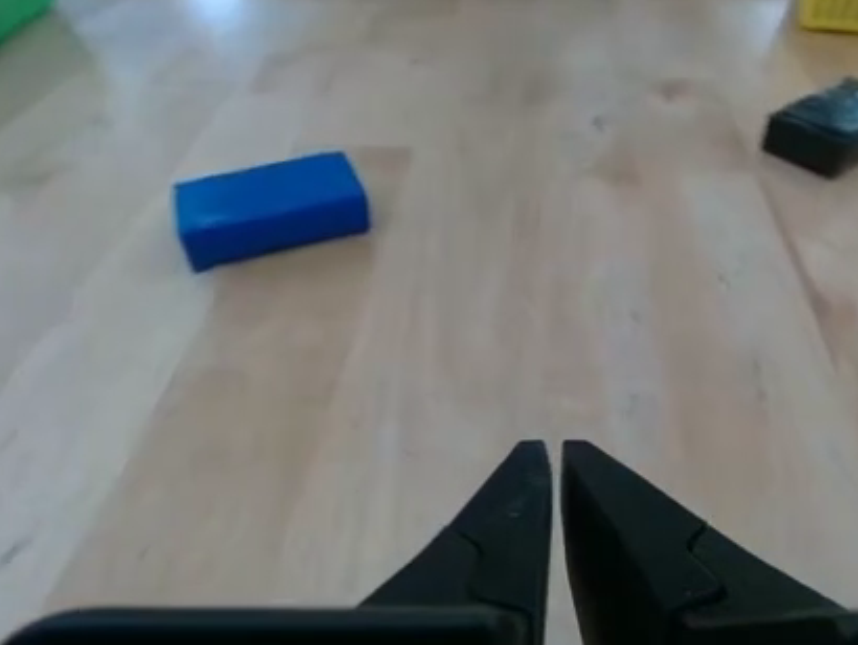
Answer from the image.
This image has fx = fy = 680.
range to the blue block: 221 mm.
the blue block length estimate: 60 mm.
